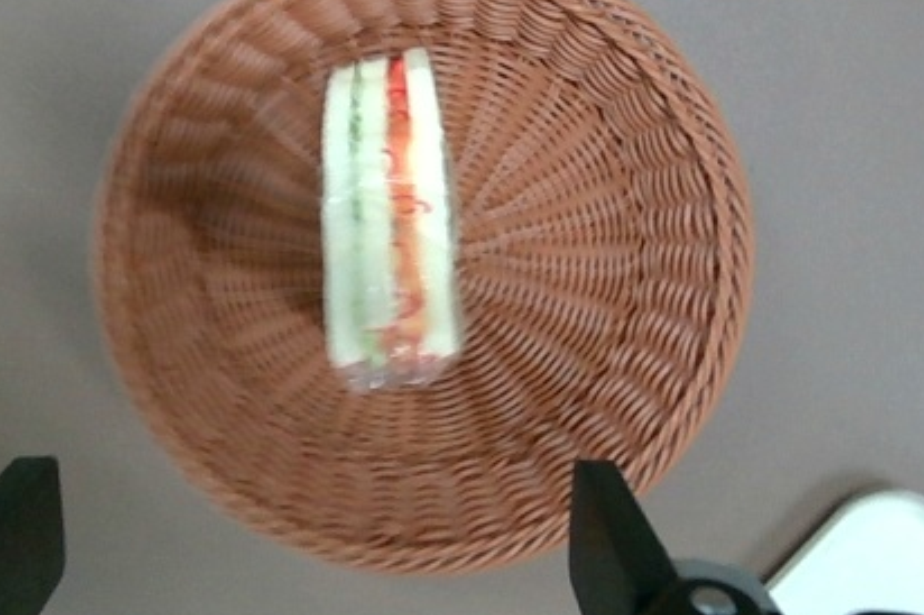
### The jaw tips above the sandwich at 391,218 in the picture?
no

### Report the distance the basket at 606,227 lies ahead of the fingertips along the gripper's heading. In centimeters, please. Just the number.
26.3

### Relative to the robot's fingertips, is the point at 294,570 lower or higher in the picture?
lower

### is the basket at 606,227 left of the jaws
no

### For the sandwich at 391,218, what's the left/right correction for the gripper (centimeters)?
1.5 to the right

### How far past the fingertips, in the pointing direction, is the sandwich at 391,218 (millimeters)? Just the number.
185

